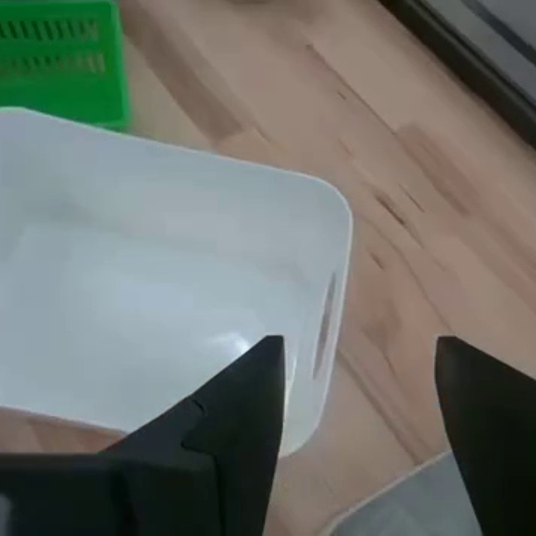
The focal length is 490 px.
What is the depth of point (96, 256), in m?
0.288
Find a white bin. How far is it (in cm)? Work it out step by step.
Location: (210, 177)
Opposite edges: (67, 419), (120, 135)
Span in pixels = √((120 − 67)² + (419 − 135)²) = 289 px
True span ≈ 14.7 cm
Depth = focal length × true span / span in pixels = 490 × 14.7 / 289 = 24.9 cm
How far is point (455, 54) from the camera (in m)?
0.408
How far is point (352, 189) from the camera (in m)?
0.342
